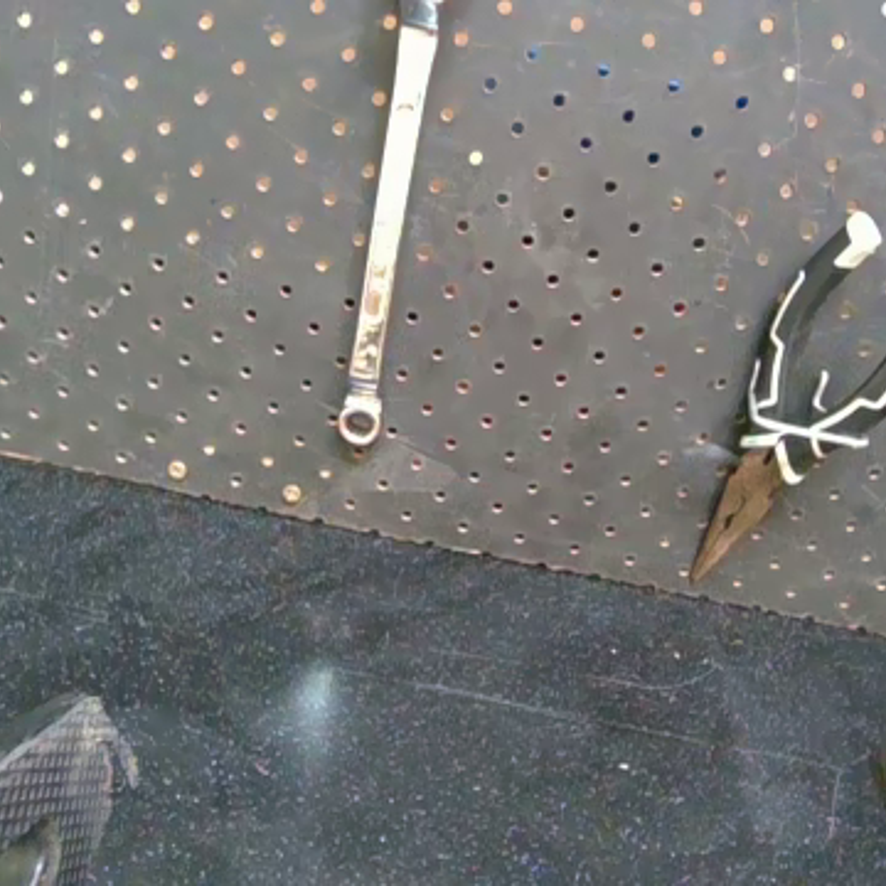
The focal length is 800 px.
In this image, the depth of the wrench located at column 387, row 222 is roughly 12 inches.
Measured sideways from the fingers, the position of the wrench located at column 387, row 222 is 2 inches to the left.
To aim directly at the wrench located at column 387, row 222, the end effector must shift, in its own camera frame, up.
